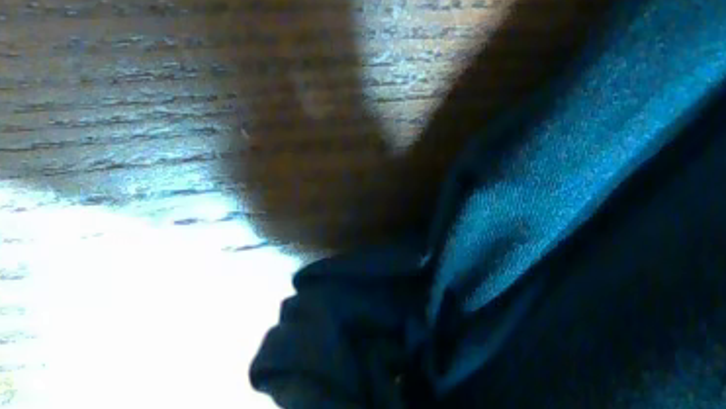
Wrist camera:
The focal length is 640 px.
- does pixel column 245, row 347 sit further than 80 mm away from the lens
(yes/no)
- Yes
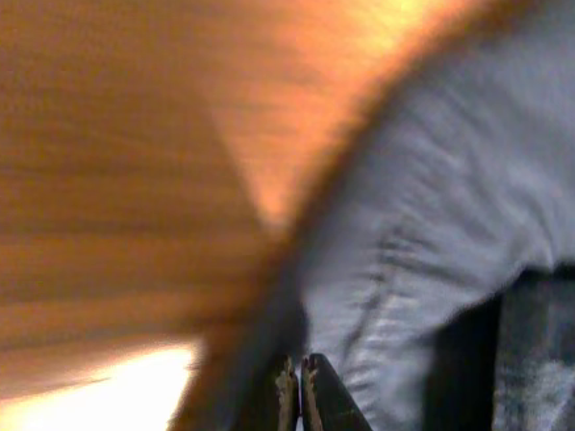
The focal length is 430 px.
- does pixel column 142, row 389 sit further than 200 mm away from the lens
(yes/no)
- No
